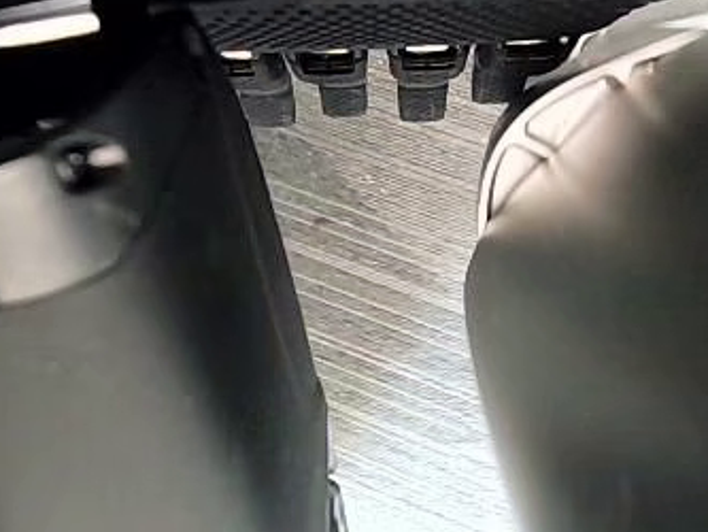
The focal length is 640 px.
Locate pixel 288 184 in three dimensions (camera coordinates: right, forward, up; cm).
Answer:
(-6.3, 60.6, 7.9)

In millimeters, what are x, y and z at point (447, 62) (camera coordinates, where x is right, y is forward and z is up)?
(17, 117, 38)

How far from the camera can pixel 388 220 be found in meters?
0.598

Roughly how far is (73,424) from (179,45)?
0.034m

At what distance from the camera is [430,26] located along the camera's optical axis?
8.8 cm

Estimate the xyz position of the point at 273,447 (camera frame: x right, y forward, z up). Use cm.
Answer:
(-0.8, 6.7, -1.9)

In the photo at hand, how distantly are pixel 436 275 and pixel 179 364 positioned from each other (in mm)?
554

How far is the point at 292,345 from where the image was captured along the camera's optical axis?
7.3cm

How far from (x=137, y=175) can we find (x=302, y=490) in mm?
40

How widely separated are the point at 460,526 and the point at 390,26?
0.659 m

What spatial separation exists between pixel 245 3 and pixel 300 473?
52 mm

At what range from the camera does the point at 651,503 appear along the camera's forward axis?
0.449ft

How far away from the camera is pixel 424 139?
57.1 cm

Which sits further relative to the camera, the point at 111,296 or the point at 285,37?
the point at 285,37

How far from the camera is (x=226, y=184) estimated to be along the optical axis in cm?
6.1

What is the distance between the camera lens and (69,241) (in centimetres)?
4.9

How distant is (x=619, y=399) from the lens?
0.149 meters

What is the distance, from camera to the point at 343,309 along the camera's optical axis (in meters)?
0.629

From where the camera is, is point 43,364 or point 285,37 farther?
point 285,37

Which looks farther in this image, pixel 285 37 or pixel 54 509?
pixel 285 37

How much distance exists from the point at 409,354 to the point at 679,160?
490 mm
